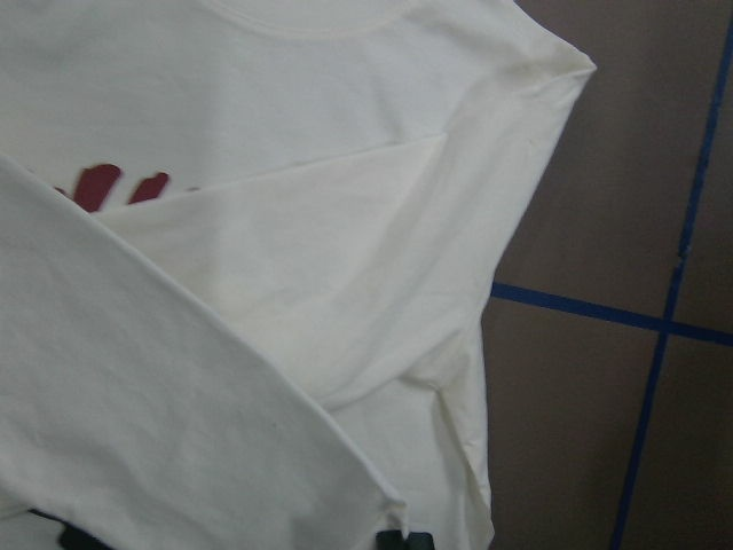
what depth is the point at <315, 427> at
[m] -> 0.207
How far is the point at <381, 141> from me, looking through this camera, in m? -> 0.320
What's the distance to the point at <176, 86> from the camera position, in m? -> 0.279
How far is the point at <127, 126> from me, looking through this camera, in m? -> 0.272
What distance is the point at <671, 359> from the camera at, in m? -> 0.408
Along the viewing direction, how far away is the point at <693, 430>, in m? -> 0.421
